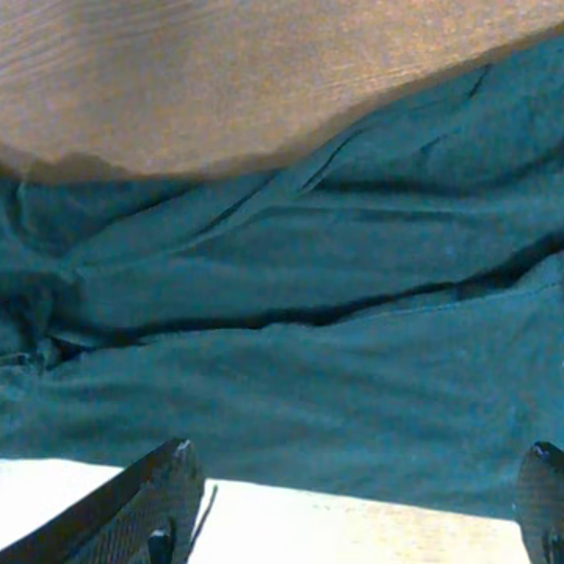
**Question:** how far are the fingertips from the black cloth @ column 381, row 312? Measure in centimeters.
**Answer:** Approximately 19.1 centimeters.

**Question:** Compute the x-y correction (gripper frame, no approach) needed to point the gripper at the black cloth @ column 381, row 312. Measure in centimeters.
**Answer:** Right by 1.2 centimeters, down by 6.3 centimeters.

